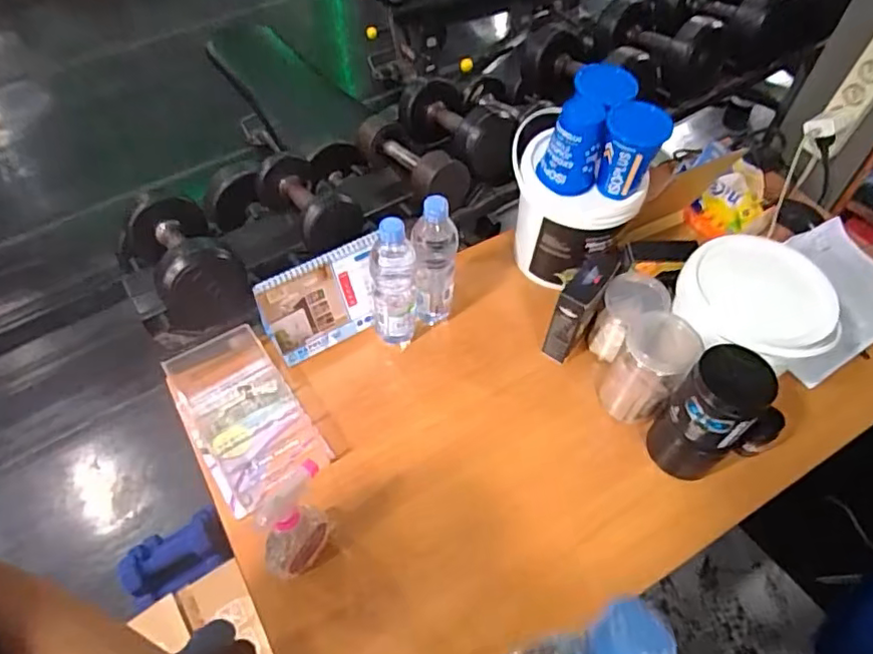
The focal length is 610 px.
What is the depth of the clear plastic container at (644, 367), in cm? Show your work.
Endpoints: (680, 317), (611, 416)
Actual size ≈ 17.7 cm
Size in pixels = √((680 − 611)² + (416 − 317)²) = 121 px
Distance = focal length × actual size ÷ size in pixels = 610 × 17.7 ÷ 121 = 89.2 cm
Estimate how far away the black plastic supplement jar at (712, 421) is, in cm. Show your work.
Endpoints: (756, 354), (666, 473)
Actual size ≈ 20.1 cm
Size in pixels = √((756 − 666)² + (473 − 354)²) = 149 px
Distance = focal length × actual size ÷ size in pixels = 610 × 20.1 ÷ 149 = 82.3 cm
